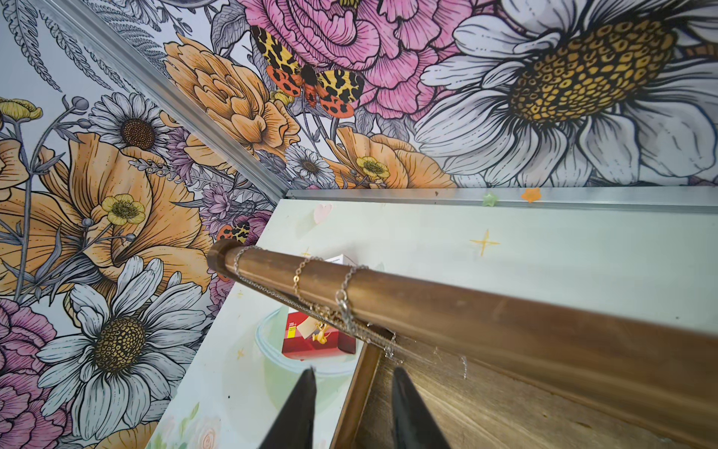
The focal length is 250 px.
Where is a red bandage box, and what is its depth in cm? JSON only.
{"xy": [312, 340], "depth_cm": 35.0}
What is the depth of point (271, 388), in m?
0.407
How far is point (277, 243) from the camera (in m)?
0.589
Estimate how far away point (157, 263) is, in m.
0.549
